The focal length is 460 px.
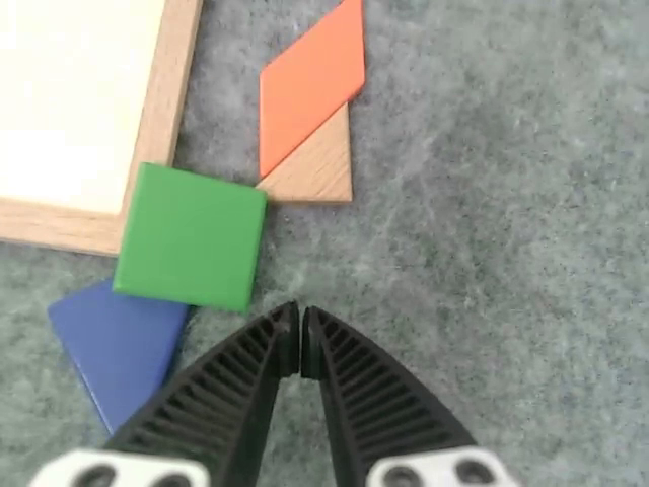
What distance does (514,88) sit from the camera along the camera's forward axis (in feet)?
0.564

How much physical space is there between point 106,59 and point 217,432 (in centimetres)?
11.7

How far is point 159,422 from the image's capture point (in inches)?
3.29

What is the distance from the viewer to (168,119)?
0.469 ft

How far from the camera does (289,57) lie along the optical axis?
0.506 feet

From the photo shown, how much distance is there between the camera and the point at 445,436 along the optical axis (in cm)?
8.3

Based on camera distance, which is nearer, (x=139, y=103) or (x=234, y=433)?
(x=234, y=433)

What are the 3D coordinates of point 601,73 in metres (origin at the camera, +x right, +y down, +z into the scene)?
(0.111, -0.065, 0.181)

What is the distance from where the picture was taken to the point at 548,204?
168 mm

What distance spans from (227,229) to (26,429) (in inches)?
3.07

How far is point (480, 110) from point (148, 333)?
0.135 m

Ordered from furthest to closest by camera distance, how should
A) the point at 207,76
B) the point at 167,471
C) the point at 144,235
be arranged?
the point at 207,76
the point at 144,235
the point at 167,471

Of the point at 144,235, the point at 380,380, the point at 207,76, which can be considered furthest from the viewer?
the point at 207,76

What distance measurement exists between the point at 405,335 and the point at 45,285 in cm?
11.0

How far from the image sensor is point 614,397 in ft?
0.533

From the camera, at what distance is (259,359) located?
0.109 m

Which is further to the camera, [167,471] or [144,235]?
[144,235]

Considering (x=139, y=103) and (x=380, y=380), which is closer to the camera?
(x=380, y=380)

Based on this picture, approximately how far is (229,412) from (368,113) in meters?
0.110

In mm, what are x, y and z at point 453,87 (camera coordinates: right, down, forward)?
(49, -55, 167)

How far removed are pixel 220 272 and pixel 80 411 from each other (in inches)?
2.20

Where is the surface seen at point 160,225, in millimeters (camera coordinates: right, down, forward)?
(-44, -4, 127)

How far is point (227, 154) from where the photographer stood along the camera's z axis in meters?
0.149
